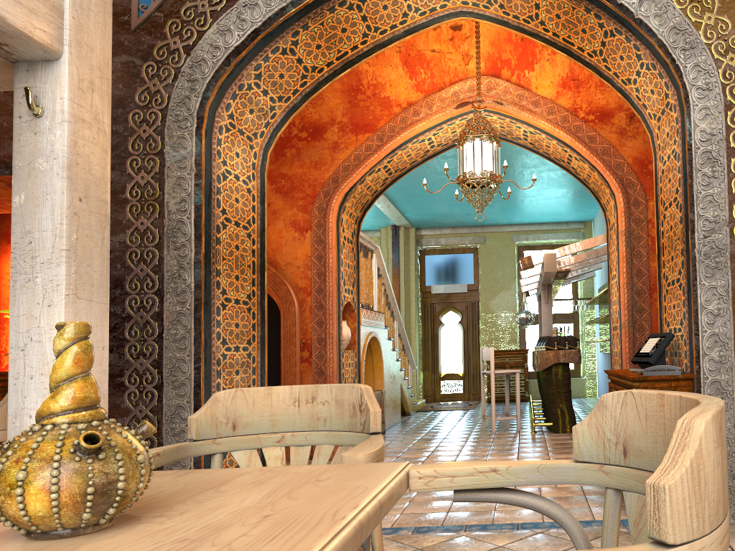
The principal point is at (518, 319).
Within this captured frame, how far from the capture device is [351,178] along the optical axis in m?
7.67

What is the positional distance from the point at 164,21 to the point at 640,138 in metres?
5.26

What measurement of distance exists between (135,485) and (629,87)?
17.1 feet

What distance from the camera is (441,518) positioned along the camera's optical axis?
4.67m

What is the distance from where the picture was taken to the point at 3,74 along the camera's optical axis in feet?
8.13

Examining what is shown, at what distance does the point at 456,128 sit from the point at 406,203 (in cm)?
487

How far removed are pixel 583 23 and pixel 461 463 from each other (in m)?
4.55

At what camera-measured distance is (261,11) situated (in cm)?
447

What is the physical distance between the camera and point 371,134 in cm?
778

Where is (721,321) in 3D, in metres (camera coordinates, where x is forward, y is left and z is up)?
(4.31, -1.45, -0.01)

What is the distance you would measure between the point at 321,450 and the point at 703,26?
4.07 meters

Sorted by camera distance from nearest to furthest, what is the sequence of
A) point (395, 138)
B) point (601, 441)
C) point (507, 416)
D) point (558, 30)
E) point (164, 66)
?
1. point (601, 441)
2. point (164, 66)
3. point (558, 30)
4. point (395, 138)
5. point (507, 416)

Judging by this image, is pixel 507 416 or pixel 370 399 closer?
pixel 370 399

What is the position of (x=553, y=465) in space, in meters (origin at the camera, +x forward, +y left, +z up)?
(1.39, -0.09, -0.33)

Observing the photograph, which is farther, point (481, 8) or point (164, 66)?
point (481, 8)

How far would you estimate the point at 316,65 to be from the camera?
533cm

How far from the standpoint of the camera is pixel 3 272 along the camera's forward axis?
25.5 ft

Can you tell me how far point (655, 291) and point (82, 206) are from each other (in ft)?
20.5

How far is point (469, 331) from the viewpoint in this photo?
51.2 ft

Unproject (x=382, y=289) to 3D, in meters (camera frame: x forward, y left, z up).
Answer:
(10.79, 2.34, 0.53)

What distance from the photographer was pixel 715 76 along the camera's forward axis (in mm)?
4397

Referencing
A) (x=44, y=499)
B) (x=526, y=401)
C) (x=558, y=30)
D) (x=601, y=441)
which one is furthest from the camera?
(x=526, y=401)

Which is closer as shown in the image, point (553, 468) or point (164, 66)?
point (553, 468)
